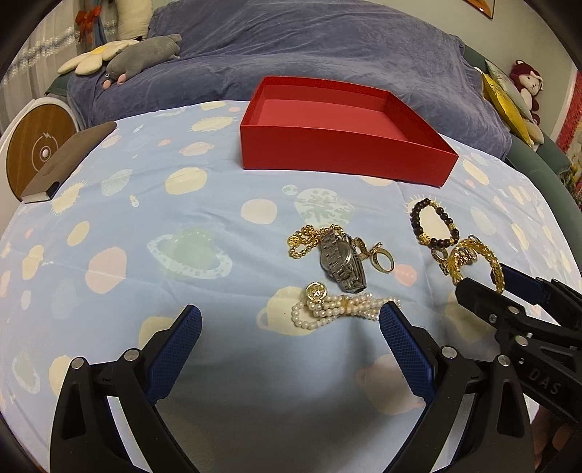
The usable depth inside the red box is 4.8 cm.
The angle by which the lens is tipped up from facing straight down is 38 degrees.
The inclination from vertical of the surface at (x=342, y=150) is 1 degree.
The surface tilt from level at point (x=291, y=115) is 1 degree.
